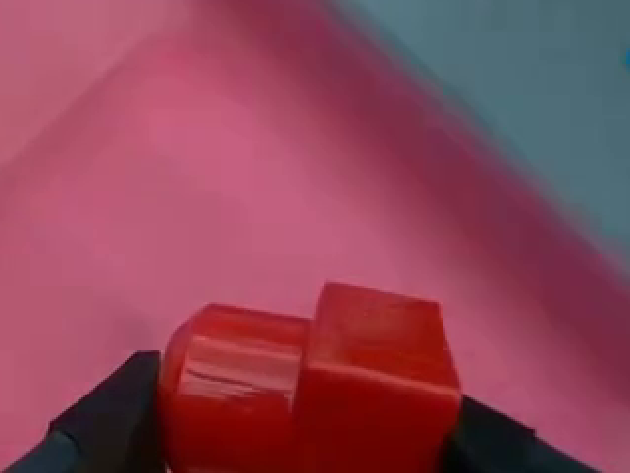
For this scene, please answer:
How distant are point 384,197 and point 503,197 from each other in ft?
0.152

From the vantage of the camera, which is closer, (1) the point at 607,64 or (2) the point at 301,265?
(2) the point at 301,265

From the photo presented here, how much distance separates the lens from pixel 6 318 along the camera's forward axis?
8.94 inches

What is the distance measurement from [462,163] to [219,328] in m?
0.147

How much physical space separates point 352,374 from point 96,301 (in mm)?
180

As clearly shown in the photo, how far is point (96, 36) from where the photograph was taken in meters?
0.241

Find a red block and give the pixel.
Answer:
(311, 402)

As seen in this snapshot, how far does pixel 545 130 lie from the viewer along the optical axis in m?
1.271

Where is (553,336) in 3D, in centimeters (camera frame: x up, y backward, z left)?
(-3.5, -23.7, -8.2)

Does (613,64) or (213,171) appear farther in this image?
(613,64)

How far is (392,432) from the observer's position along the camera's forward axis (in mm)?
76

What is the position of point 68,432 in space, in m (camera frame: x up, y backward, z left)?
(-0.022, -0.070, 0.028)

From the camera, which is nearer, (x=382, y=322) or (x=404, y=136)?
(x=382, y=322)

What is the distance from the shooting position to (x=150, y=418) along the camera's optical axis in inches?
3.02

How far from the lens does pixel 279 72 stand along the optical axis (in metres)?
0.248

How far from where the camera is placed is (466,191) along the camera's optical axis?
22.2 cm

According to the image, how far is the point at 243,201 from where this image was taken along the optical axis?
0.247 metres

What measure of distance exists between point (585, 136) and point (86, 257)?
1207mm
